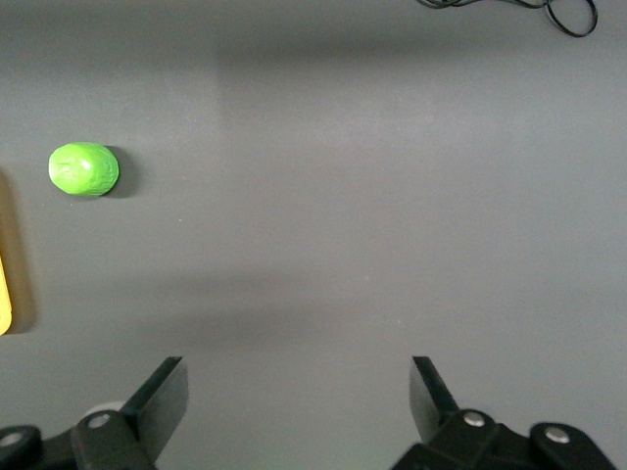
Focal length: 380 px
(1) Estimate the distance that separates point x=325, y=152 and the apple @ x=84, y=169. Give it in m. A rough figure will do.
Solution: As the crow flies, point x=325, y=152 to the apple @ x=84, y=169 is 0.32 metres.
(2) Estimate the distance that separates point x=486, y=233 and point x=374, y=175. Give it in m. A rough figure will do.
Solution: As the crow flies, point x=486, y=233 to point x=374, y=175 is 0.19 metres.
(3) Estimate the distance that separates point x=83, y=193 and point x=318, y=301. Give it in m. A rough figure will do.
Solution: As the crow flies, point x=83, y=193 to point x=318, y=301 is 0.36 metres.
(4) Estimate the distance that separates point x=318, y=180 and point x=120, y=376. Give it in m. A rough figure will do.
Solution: As the crow flies, point x=318, y=180 to point x=120, y=376 is 0.45 metres.
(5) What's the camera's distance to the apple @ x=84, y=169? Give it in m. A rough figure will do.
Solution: The estimated depth of the apple @ x=84, y=169 from the camera is 0.49 metres.
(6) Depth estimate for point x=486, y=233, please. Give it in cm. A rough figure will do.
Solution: Point x=486, y=233 sits 57 centimetres from the camera.
